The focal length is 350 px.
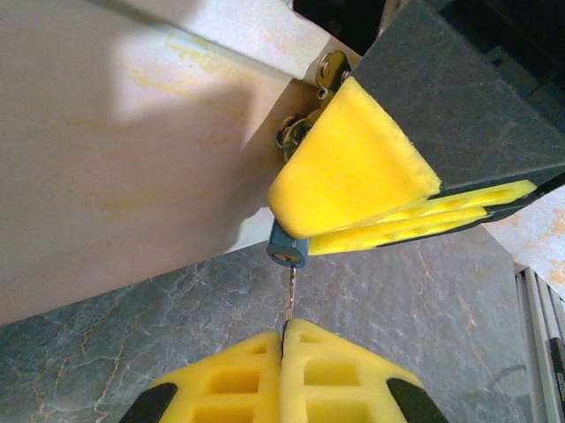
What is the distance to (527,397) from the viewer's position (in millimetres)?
323

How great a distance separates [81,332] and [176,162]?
0.099m

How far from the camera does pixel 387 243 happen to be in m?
0.125

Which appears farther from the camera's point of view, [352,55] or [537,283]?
[537,283]

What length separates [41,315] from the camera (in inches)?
5.33

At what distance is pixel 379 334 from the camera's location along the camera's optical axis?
25.3 cm

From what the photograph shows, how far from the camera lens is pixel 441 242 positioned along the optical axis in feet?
1.468

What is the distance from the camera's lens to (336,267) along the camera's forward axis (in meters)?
0.274

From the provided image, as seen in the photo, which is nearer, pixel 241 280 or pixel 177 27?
pixel 177 27

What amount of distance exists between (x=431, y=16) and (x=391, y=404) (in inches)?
3.53

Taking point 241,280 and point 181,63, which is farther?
point 241,280

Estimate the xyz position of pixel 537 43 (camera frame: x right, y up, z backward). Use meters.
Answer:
(0.066, 0.043, -0.088)

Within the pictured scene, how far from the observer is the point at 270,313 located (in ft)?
0.673

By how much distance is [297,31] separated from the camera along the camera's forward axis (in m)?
0.084

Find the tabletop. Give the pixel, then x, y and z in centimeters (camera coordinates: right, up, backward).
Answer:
(133, 352), at (-6.1, -6.0, -14.7)

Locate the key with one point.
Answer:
(291,297)

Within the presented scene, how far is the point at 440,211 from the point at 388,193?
0.87 inches

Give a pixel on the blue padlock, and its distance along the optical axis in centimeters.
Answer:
[284,247], 9.1 centimeters

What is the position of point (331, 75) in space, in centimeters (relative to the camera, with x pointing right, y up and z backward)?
(1.6, 4.1, -10.2)

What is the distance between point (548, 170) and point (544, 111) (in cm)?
1.4
